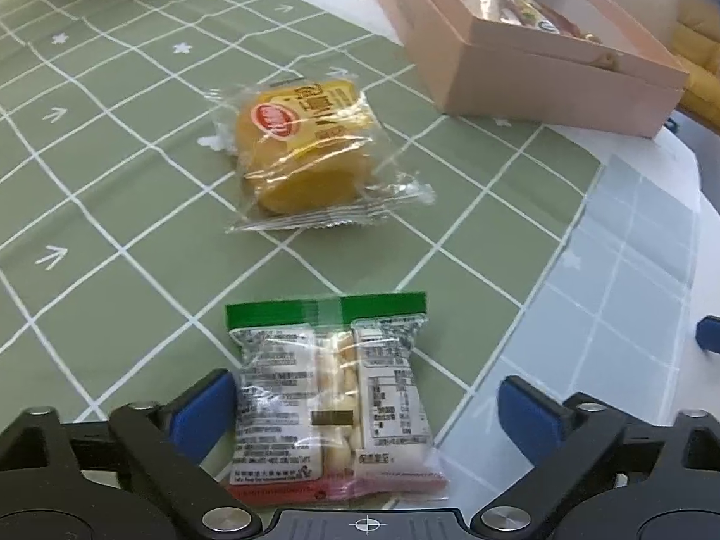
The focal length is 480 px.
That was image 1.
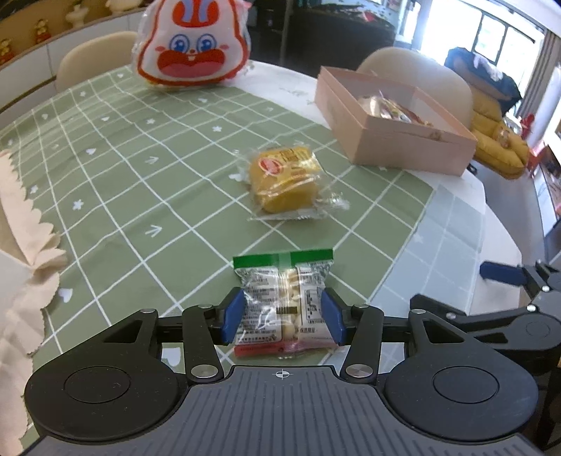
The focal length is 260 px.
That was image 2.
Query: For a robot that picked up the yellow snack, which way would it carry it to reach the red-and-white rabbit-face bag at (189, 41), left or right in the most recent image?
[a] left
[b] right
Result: [a]
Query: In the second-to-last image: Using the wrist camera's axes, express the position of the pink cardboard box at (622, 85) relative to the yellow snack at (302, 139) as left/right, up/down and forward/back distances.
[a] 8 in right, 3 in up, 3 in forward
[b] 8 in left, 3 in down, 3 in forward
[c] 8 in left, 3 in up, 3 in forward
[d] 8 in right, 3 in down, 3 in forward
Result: [a]
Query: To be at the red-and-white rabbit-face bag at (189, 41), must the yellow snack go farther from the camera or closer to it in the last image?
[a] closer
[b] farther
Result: [b]
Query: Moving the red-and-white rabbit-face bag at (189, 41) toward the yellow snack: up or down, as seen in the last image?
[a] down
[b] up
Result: [a]
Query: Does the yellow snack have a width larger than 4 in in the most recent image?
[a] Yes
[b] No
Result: [b]
